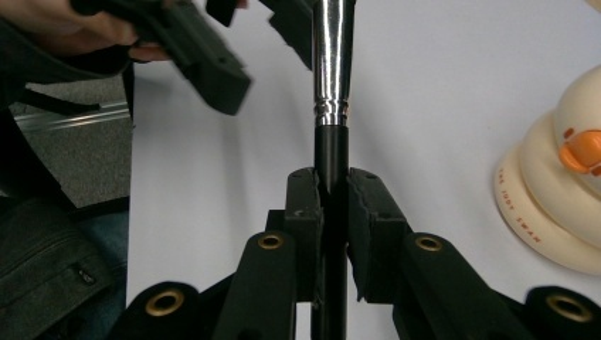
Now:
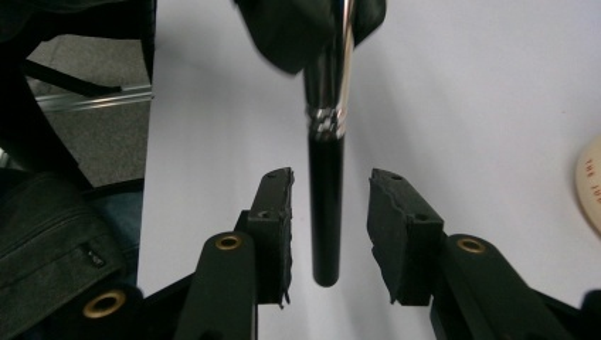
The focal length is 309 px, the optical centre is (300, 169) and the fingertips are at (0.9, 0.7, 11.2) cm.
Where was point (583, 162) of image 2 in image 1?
[498, 171]
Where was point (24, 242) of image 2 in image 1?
[17, 266]
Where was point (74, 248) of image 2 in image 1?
[65, 268]
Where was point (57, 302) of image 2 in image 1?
[51, 319]
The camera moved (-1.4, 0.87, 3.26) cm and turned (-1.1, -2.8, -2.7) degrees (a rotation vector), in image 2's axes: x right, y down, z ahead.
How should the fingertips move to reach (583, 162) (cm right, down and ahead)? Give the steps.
Match in image 1: (498, 171)
Lens distortion: small
Without the rotation = (498, 171) rotated by (1.1, 2.8, 2.7) degrees = (520, 175)
Shift in x = 520 − 583 = -63 px
Pixels from centre = 520 − 300 = 220 px
Depth = (focal length × move right − pixels from centre × move ahead) ÷ shift = (309 × (-1.4) − 220 × 3.26) ÷ (-63) = (-432.6 − 717.2) ÷ (-63) = -1149.8 ÷ (-63) = 18.3 cm
Right of the camera ≈ 16.9 cm
Down from the camera ≈ -0.5 cm
From the fingertips = (right, down, depth) − fingertips = (16.9, -0.5, 18.3) − (0.9, 0.7, 11.2) = (16.0, -1.2, 7.1) cm
If I closed now, would that point be between the fingertips? no
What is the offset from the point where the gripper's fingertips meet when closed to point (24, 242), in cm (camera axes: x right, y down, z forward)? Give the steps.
Match in image 1: (17, 266)
Lens distortion: small
Without the rotation = (17, 266) rotated by (1.1, 2.8, 2.7) degrees = (41, 243)
Shift in x = 41 − 24 = 17 px
Pixels from centre = 41 − 300 = -259 px
Depth = (focal length × move right − pixels from centre × move ahead) ÷ shift = (309 × (-1.4) − (-259) × 3.26) ÷ 17 = (-432.6 − (-844.34)) ÷ 17 = 411.74 ÷ 17 = 24.2 cm
Right of the camera ≈ -21.8 cm
Down from the camera ≈ 5.8 cm
From the fingertips = (right, down, depth) − fingertips = (-21.8, 5.8, 24.2) − (0.9, 0.7, 11.2) = (-22.7, 5.1, 13.0) cm
If I closed now, would that point be between the fingertips? no
